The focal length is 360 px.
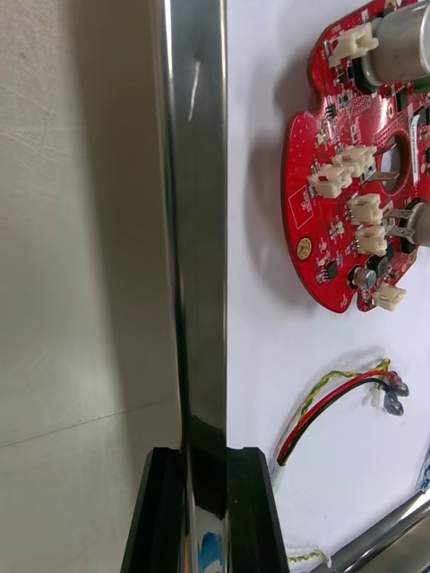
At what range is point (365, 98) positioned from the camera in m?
0.11

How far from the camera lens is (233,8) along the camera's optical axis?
9.5 centimetres

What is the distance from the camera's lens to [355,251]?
4.94 inches

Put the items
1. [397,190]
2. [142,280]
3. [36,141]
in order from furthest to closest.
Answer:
[397,190] → [142,280] → [36,141]

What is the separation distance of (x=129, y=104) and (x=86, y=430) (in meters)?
0.10

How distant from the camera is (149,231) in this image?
0.11 metres

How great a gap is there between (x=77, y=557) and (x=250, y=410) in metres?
0.09

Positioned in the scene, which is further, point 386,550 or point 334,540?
point 386,550

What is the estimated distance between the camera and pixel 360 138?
0.385ft

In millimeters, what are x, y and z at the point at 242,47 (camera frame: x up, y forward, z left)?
(68, 100, -10)

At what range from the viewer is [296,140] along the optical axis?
104 mm

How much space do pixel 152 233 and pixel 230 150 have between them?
3.5 centimetres

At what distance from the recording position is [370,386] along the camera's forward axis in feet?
0.61

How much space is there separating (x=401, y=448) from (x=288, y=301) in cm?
16.4

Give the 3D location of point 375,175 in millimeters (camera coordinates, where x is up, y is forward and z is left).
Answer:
(39, 122, -59)

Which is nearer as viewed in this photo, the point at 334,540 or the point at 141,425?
the point at 141,425

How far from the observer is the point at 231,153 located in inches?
4.30

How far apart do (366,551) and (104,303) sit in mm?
269

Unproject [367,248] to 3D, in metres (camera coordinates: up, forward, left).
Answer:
(0.013, 0.123, -0.056)

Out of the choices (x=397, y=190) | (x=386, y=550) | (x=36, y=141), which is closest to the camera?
(x=36, y=141)

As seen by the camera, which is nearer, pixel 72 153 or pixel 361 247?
pixel 72 153

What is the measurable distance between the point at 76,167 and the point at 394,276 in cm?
12.1

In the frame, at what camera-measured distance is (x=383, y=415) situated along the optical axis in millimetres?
204
